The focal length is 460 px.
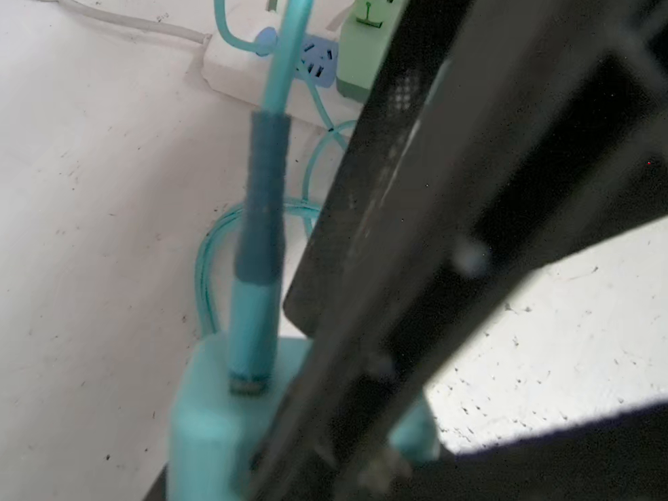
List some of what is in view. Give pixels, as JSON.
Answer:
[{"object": "blue socket", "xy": [318, 62]}, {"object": "white strip", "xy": [239, 69]}, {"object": "green charger", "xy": [367, 45]}, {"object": "cable", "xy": [260, 200]}]

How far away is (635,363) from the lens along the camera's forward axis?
0.247m

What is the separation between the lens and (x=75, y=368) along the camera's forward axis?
0.235 metres

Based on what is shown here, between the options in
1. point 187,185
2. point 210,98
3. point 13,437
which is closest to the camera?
point 13,437

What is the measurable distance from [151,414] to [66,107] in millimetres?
203

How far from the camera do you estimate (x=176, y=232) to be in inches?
10.38

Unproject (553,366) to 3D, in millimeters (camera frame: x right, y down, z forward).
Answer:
(108, 53, 245)

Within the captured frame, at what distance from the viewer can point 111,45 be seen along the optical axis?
31.4 cm

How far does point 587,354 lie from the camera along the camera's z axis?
9.75 inches

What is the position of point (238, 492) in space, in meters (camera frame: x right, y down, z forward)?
(-0.014, 0.032, 0.066)

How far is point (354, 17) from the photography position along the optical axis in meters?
0.226

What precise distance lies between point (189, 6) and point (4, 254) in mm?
209

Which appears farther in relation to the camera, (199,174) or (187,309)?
(199,174)

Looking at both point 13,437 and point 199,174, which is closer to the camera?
point 13,437

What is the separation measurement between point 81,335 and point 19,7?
10.33 inches

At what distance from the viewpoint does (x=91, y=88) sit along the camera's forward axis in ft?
0.983

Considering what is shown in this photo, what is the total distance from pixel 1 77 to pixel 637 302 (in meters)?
0.425

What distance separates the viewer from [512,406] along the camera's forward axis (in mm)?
237
